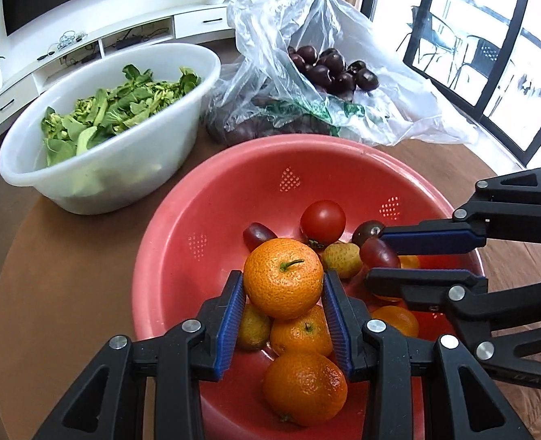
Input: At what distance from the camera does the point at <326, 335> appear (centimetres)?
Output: ~11.8 centimetres
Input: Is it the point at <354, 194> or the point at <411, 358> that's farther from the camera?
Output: The point at <354, 194>
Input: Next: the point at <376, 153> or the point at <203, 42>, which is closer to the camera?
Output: The point at <376, 153>
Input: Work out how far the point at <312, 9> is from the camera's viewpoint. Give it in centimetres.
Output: ~21.9 centimetres
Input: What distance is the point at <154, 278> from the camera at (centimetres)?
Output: ~10.4 centimetres
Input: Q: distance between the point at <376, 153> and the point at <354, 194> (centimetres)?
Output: ~3.4 centimetres
